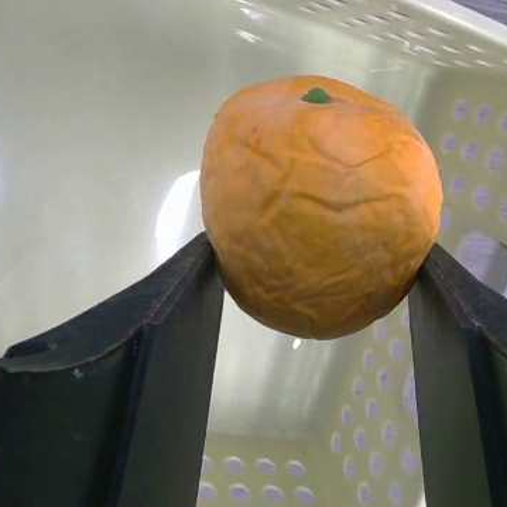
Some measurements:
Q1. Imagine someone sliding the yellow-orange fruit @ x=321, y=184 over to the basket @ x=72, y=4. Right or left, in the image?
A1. left

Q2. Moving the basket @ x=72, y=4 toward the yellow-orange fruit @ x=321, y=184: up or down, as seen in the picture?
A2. down

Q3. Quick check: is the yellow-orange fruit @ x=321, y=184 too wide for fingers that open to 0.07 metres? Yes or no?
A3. no

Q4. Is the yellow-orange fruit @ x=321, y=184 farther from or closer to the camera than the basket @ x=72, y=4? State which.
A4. closer

